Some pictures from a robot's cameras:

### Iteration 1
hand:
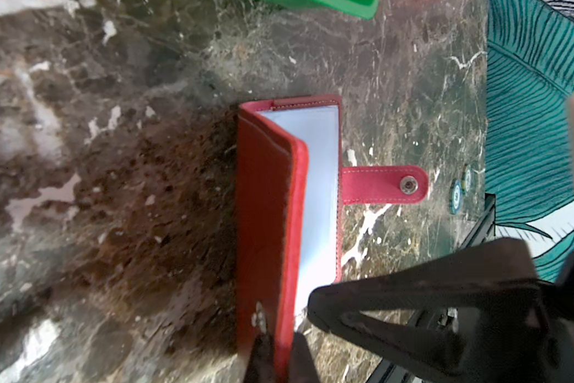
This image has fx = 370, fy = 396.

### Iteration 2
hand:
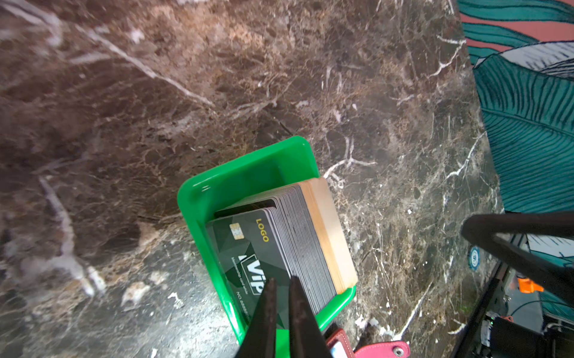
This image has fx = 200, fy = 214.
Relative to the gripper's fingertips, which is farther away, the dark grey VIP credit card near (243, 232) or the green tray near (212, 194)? the green tray
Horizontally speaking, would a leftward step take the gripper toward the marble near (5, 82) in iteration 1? yes
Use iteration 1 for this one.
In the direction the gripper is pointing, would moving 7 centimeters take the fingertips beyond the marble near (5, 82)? yes
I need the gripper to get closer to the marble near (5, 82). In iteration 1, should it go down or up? up
